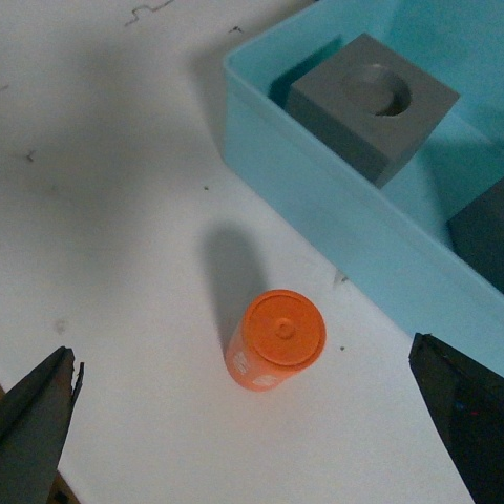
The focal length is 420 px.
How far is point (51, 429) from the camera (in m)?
0.087
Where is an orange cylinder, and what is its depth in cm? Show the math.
Pixel: (277, 341)
Edges: (245, 313), (301, 369)
Apparent size = sqrt((301 - 245)^2 + (369 - 313)^2) = 79 px
Actual size ≈ 4.1 cm
Depth = focal length * actual size / apparent size = 420 * 4.1 / 79 = 21.8 cm
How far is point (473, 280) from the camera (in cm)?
21.8
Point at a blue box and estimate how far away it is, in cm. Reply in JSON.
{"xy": [386, 236], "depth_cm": 25.1}
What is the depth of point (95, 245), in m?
0.322
